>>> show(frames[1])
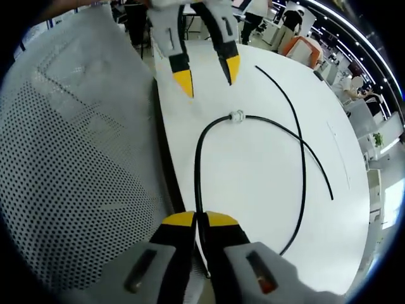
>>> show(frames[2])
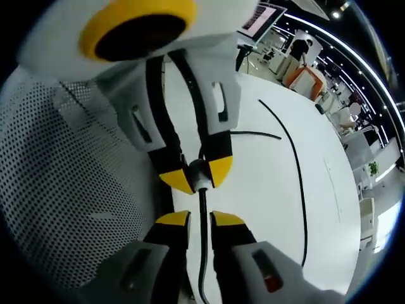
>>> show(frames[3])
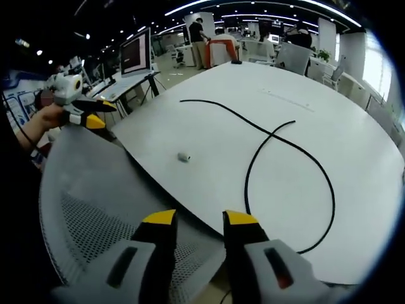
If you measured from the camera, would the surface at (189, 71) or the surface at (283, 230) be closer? The surface at (283, 230).
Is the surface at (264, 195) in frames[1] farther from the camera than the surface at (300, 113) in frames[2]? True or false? False.
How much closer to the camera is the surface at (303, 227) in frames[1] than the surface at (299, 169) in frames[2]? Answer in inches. 4 in.
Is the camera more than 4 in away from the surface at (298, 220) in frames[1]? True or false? True.
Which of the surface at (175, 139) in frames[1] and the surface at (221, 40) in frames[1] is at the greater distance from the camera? The surface at (175, 139) in frames[1].
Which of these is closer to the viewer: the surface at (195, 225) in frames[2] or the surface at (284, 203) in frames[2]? The surface at (195, 225) in frames[2].
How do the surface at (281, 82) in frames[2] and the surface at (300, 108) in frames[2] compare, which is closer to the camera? The surface at (300, 108) in frames[2].
